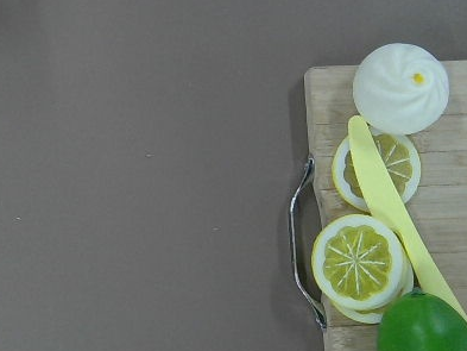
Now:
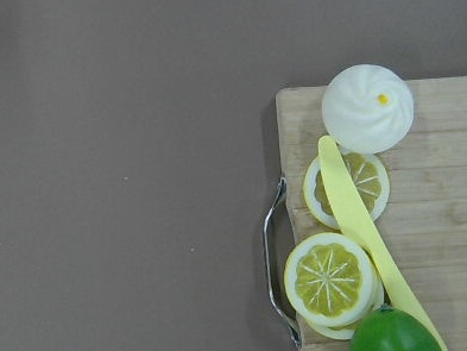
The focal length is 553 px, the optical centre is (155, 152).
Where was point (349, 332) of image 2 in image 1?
[378, 316]
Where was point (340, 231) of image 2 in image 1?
[370, 213]
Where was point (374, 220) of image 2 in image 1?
[405, 203]
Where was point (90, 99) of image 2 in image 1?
[114, 74]
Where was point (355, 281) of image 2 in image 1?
[385, 264]
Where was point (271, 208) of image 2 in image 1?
[298, 189]
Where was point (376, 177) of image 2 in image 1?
[407, 159]
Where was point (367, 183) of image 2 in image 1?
[398, 165]
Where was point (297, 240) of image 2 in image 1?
[325, 222]
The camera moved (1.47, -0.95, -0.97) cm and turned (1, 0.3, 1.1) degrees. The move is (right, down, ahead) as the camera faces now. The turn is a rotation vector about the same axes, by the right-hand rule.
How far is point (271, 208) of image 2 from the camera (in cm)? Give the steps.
Match in image 1: (298, 189)
Lens distortion: small
Corrected for the turn = (298, 189) rotated by (-1, -0.3, -1.1) degrees = (296, 196)
Disparity in x = 296 - 271 = 25 px
Pixels from centre = 296 - 155 = 141 px
Depth = (focal length × move right - pixels from centre × move ahead) / disparity = (553 × 1.47 - 141 × (-0.97)) / 25 = (812.91 - (-136.77)) / 25 = 949.68 / 25 = 38.0 cm
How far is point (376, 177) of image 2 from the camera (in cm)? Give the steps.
Match in image 1: (407, 159)
Lens distortion: small
Corrected for the turn = (407, 159) rotated by (-1, -0.3, -1.1) degrees = (404, 164)
Disparity in x = 404 - 376 = 28 px
Pixels from centre = 404 - 155 = 249 px
Depth = (focal length × move right - pixels from centre × move ahead) / disparity = (553 × 1.47 - 249 × (-0.97)) / 28 = (812.91 - (-241.53)) / 28 = 1054.44 / 28 = 37.7 cm
